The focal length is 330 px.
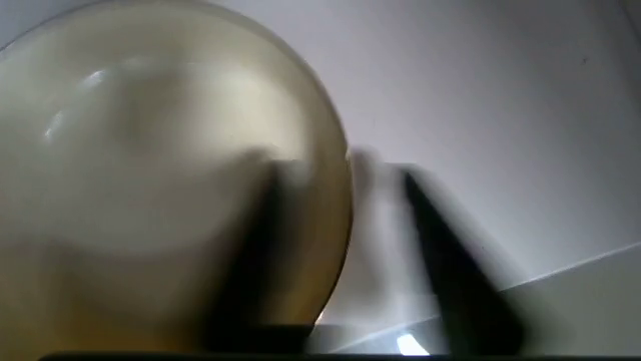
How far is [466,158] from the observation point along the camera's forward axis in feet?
0.544

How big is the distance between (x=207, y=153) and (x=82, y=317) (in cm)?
8.4

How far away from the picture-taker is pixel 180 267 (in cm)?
14.2

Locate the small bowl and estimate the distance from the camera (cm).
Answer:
(150, 150), 14.4 cm

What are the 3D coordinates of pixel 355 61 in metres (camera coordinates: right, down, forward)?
(0.018, -0.063, 0.174)

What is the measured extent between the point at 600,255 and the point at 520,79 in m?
0.096

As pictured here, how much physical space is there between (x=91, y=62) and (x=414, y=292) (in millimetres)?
175

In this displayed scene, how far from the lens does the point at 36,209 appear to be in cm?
13.5

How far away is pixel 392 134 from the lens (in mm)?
167

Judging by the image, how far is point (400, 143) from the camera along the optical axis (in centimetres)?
16.6

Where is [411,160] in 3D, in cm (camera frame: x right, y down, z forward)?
(4.5, -0.9, 16.5)

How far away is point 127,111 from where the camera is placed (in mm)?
142

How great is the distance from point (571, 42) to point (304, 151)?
5.88 inches

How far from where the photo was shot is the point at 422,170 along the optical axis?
164 mm

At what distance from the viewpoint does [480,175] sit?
0.165 m

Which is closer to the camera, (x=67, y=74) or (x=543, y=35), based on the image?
(x=67, y=74)
